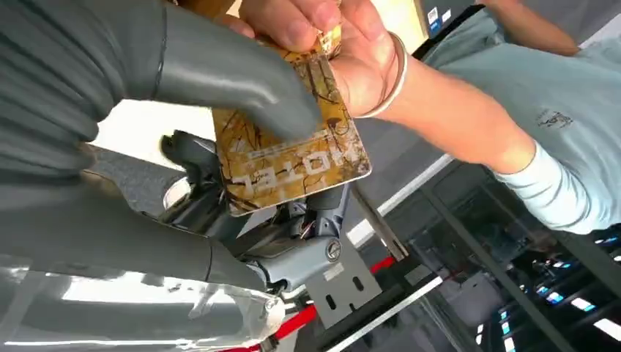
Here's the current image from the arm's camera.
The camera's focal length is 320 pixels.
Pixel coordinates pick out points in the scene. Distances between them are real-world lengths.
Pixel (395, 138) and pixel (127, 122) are 223 cm apart.
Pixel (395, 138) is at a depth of 241 cm.
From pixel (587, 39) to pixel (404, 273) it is 304 cm.
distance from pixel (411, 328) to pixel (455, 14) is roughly 340 cm
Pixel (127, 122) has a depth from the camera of 37 cm.
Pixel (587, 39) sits 268 cm from the camera.
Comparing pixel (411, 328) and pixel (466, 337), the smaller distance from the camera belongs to pixel (466, 337).
